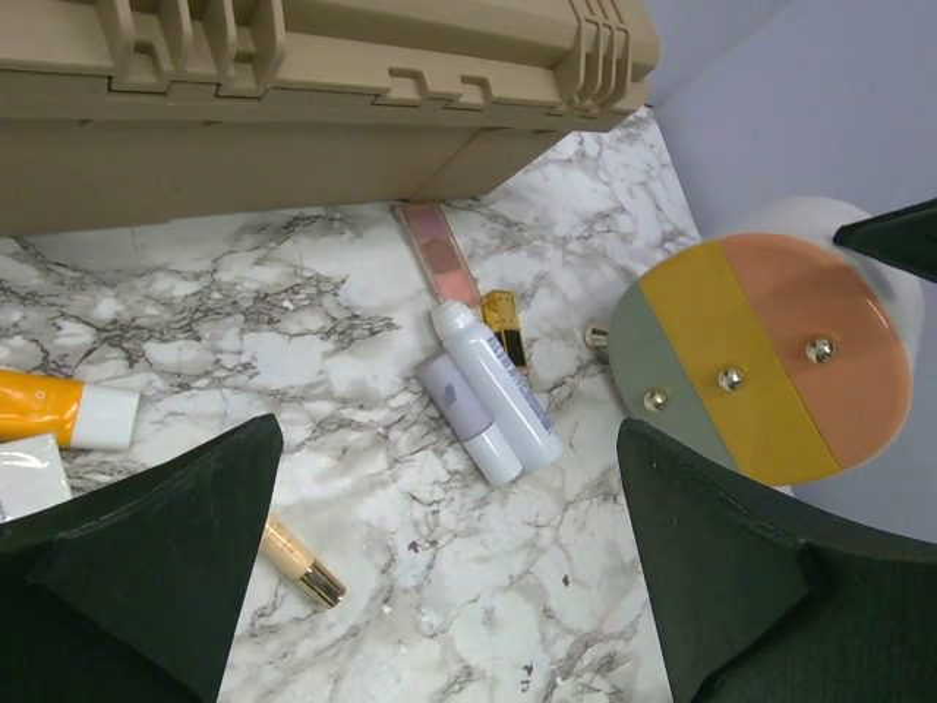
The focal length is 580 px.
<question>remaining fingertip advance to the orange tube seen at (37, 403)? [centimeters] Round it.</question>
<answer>9 centimeters from the fingertips.</answer>
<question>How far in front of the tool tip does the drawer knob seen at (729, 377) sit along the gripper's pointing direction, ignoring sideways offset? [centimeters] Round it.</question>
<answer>22 centimeters along the approach axis.</answer>
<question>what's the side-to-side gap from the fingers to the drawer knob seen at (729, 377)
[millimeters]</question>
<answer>I'd say 224 millimeters right.</answer>
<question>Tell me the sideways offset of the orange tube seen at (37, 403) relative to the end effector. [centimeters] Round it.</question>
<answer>About 22 centimeters left, I think.</answer>
